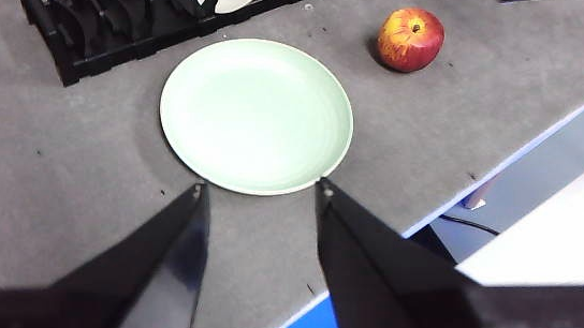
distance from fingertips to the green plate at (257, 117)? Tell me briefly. About 39.0 cm straight-line.
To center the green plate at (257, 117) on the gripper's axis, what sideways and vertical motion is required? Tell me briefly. Go 0.7 cm left and 13.3 cm down.
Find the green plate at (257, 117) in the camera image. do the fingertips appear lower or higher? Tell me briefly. In the camera image, the fingertips appear lower than the green plate at (257, 117).
